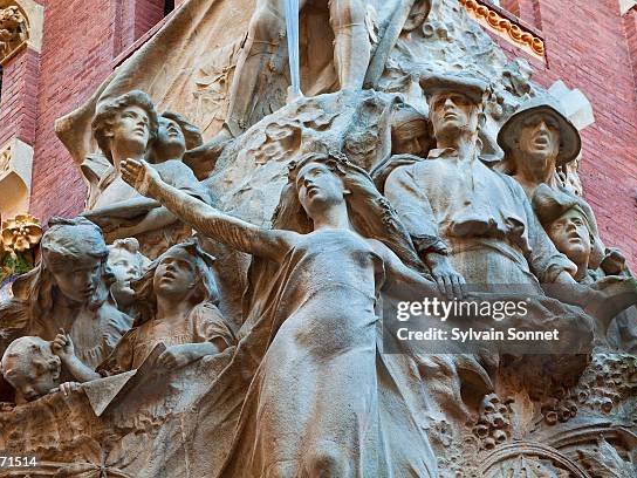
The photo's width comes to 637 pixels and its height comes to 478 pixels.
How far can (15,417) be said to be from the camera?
959cm

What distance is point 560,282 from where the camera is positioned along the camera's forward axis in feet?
33.2

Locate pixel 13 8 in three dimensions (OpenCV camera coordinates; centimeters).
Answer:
(-301, -227, 1795)

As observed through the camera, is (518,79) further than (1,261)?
No

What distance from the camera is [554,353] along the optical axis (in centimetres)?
955

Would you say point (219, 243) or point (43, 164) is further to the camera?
point (43, 164)

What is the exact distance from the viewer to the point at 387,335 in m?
9.23

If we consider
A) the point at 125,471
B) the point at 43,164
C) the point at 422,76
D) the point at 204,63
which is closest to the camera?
the point at 125,471

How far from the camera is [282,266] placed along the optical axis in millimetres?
9211

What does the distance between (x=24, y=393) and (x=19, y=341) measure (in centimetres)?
30

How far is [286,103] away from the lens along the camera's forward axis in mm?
11820

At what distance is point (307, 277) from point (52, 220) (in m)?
1.85

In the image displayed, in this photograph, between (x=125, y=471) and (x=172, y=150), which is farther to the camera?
(x=172, y=150)

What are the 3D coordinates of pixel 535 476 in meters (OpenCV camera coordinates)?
(1.09, 1.19, 9.15)

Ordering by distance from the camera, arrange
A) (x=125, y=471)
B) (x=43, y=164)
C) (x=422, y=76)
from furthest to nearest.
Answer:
(x=43, y=164) → (x=422, y=76) → (x=125, y=471)

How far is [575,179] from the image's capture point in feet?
41.8

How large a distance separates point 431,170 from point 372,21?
7.17 feet

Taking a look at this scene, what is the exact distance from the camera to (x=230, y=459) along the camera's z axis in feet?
29.0

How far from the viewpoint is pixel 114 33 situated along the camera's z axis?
649 inches

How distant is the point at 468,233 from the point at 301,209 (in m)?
1.00

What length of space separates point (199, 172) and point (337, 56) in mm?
1218

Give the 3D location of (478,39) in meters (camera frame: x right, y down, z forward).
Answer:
(1.14, -1.43, 13.02)

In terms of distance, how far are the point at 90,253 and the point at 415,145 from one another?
7.02ft
